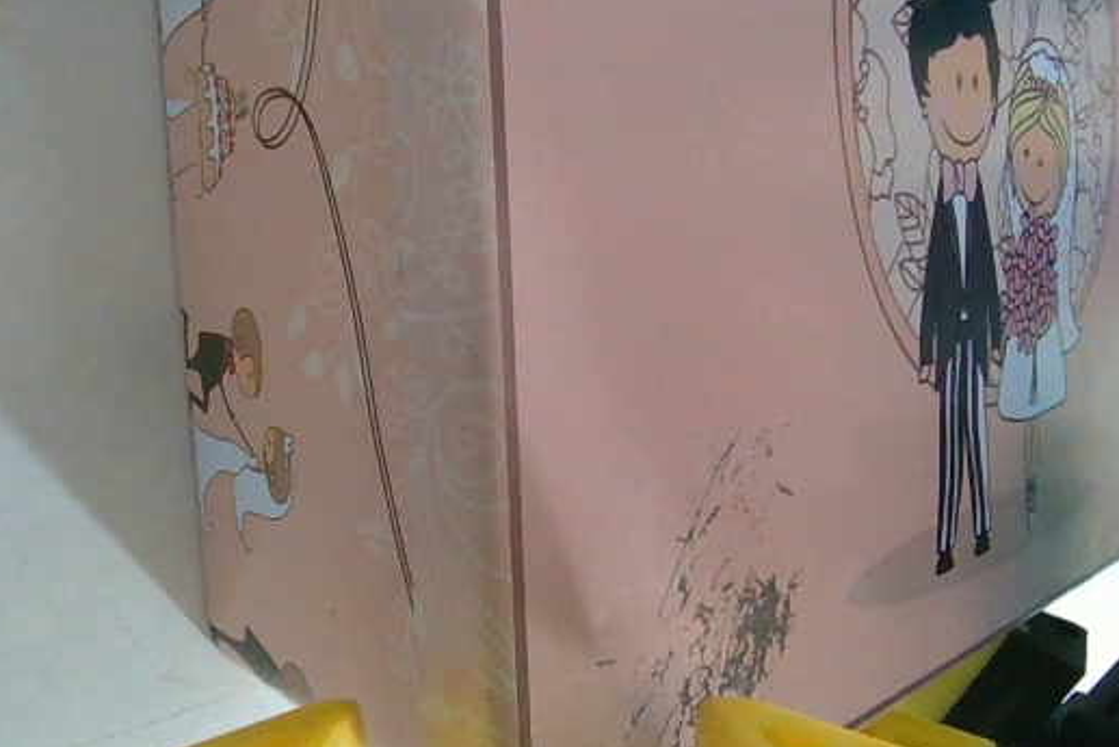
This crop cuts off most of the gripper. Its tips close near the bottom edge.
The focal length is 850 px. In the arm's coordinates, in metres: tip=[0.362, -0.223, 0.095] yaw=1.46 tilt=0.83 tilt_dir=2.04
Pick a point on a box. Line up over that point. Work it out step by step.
Box: at (687, 341)
Going straight down, the gripper lands at: (528, 743)
Gap right in the image ≈ 0.014 m
Gap up in the image ≈ 0.044 m
Image right, in the arm's axes = (cos(yaw), sin(yaw)) = (cos(1.46), sin(1.46)) = (0.111, 0.994)
Image up, in the arm's axes = (-sin(yaw), cos(yaw)) = (-0.994, 0.111)
Move = gap right · image right + gap up · image up = 0.014 · (0.111, 0.994) + 0.044 · (-0.994, 0.111) = (-0.042, 0.019) m
New position = tip + move = (0.362, -0.223) + (-0.042, 0.019) = (0.320, -0.204) m
Distance to move = √((-0.042)² + 0.019²) = 0.046 m
Lined up before moving (within 0.02 m)? 0.046 ≥ 0.02, so no
